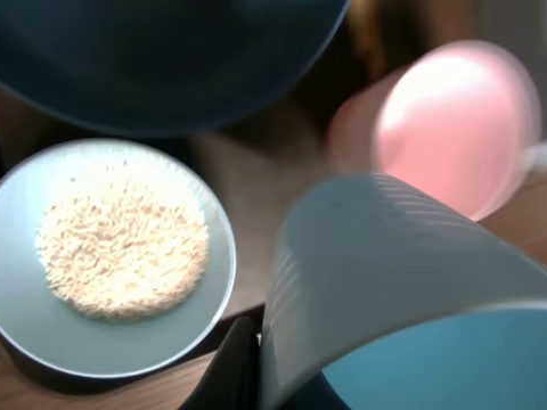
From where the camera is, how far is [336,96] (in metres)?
0.23

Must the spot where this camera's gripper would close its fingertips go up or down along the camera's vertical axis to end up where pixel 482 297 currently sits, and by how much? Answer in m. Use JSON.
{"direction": "up", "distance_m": 0.018}

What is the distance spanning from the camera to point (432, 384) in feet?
0.39

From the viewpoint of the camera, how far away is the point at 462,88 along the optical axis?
16.7cm

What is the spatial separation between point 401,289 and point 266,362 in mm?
30

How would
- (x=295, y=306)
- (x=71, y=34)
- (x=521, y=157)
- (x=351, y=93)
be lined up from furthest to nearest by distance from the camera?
(x=351, y=93) > (x=71, y=34) > (x=521, y=157) > (x=295, y=306)

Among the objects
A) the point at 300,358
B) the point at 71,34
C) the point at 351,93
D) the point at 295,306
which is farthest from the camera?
the point at 351,93

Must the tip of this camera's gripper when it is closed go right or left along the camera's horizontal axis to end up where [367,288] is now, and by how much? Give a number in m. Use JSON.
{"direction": "right", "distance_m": 0.023}

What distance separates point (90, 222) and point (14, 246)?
0.04m

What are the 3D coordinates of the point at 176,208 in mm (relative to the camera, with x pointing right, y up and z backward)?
(-56, -2, -212)

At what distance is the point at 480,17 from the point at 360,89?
0.297 feet

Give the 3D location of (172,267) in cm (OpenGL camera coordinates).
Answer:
(-5.9, -3.6, -21.3)

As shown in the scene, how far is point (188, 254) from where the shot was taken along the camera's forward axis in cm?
21.6

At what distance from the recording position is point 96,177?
0.20m

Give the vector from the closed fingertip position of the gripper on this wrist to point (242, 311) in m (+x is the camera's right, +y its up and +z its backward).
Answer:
(-0.017, -0.036, -0.147)

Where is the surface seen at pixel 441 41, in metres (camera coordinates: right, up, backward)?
(0.107, 0.104, -0.237)

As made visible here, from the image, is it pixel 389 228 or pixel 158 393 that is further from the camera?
pixel 158 393

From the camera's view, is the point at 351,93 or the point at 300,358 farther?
the point at 351,93

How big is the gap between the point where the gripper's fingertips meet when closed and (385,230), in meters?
0.04

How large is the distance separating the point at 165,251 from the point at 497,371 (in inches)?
6.47

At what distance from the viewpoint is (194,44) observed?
0.673 feet

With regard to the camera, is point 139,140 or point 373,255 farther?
point 139,140

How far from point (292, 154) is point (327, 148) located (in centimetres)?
2.3

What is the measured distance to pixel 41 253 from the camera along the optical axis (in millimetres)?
202

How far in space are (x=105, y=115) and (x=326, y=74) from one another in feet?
0.42

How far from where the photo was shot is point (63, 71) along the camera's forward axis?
188 mm

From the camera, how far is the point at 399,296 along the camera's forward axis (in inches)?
2.81
